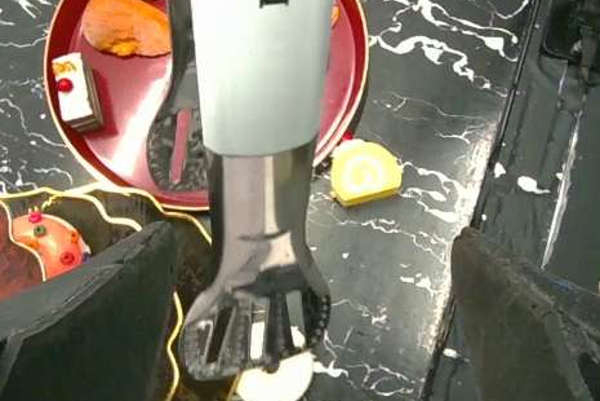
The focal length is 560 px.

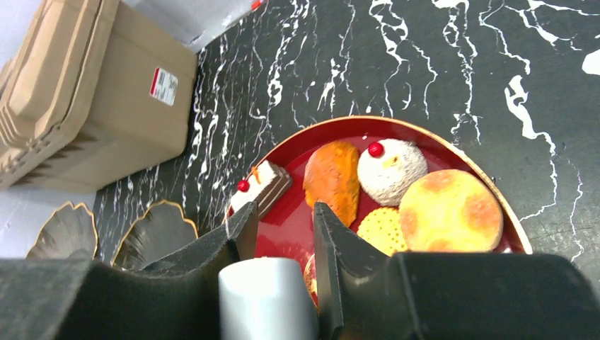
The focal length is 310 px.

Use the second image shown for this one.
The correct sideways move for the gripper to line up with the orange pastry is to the right.
